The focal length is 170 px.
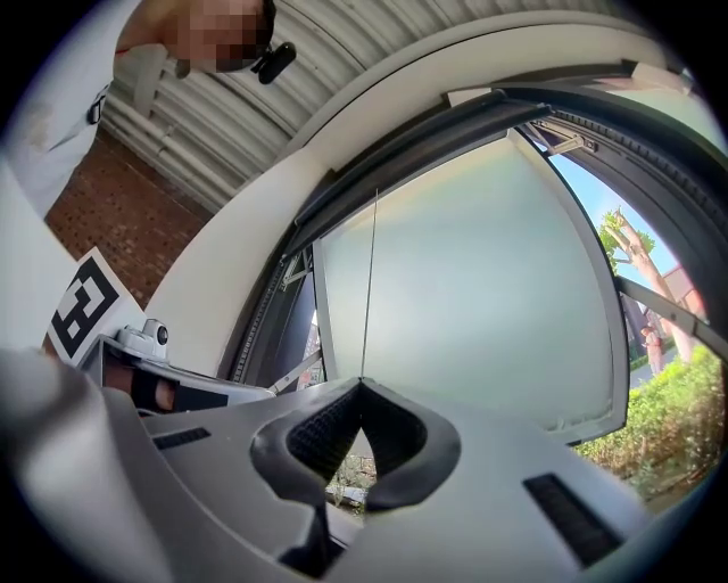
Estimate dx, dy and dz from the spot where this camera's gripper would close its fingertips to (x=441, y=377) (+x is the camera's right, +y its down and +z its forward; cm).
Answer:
(19.2, 14.7, 25.6)

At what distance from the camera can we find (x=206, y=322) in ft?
1.223

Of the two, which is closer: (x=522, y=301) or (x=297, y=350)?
(x=522, y=301)

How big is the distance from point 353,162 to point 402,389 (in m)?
1.336

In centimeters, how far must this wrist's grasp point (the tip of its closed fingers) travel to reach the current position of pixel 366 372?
43.2

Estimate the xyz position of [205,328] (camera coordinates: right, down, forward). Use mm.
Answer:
(-431, 97, 366)

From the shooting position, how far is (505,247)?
316 millimetres

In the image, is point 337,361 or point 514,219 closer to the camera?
point 514,219

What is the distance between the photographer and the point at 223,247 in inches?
17.94

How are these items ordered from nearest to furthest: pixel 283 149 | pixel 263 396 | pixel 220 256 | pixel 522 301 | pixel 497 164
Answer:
pixel 263 396 → pixel 522 301 → pixel 497 164 → pixel 220 256 → pixel 283 149

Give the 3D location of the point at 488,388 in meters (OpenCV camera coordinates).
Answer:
(0.270, 0.207, 0.294)

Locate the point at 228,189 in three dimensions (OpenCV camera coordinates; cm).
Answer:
(-115.7, -88.4, 111.0)

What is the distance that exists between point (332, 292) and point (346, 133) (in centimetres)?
107.0

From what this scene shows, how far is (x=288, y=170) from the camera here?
780 mm

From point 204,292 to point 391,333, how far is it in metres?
0.548

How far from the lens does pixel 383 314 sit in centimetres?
48.8

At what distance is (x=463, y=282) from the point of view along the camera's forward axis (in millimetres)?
369

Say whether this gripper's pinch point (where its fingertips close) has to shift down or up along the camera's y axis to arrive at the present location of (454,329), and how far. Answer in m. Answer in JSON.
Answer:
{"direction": "down", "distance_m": 0.032}

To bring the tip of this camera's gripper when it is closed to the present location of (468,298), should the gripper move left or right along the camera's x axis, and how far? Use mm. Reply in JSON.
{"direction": "right", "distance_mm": 246}

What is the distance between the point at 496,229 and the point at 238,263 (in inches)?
29.34

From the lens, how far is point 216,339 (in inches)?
15.15

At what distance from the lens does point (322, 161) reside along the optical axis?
1.048m

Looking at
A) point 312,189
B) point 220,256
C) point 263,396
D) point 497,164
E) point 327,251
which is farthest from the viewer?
point 312,189

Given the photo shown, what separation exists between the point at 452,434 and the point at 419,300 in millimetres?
404

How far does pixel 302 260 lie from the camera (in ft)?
2.054

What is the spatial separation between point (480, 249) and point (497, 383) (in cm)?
30.0
